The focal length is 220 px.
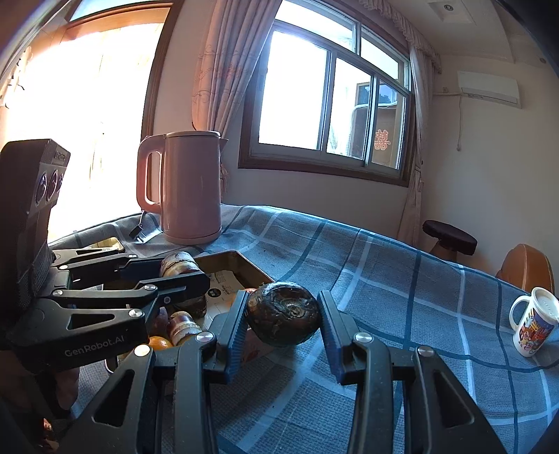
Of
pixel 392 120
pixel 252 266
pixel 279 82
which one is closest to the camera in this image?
pixel 252 266

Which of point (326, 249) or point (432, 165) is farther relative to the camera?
point (432, 165)

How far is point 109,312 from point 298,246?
1.187 feet

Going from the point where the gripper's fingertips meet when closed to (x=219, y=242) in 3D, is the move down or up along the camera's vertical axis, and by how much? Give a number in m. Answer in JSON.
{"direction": "up", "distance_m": 0.032}

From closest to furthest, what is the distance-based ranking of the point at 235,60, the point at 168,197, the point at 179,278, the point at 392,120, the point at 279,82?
1. the point at 179,278
2. the point at 168,197
3. the point at 235,60
4. the point at 279,82
5. the point at 392,120

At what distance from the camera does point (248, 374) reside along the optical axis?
0.176m

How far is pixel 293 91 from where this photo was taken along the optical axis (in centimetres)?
118.3

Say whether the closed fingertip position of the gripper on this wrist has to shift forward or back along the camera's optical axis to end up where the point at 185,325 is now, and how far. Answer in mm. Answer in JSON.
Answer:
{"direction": "forward", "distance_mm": 50}

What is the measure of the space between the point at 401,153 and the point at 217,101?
1.888m

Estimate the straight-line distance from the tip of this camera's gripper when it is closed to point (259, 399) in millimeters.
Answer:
108

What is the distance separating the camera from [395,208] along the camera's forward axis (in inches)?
80.45

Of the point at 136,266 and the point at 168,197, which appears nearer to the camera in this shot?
the point at 136,266

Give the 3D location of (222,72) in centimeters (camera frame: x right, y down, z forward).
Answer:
(-29.3, -82.2, 78.0)

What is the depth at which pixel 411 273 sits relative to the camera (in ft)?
1.094

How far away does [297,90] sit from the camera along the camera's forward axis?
1.189 m

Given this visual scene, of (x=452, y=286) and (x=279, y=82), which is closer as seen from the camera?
(x=452, y=286)

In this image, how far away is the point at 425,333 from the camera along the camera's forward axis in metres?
0.233

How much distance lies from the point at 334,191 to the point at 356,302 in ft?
4.519

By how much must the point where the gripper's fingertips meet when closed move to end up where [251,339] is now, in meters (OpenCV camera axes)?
(-0.028, 0.053, 0.048)

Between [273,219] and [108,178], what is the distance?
98.3cm

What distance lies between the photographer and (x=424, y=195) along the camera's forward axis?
2.083m

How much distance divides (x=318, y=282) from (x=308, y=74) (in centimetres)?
149.1

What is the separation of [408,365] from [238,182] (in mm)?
1213

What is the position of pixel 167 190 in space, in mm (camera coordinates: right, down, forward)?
(-231, -102, 383)

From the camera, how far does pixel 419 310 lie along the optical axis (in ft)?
0.917

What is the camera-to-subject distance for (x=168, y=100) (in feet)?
2.635

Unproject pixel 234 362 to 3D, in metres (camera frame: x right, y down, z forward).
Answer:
(-0.019, 0.048, 0.074)
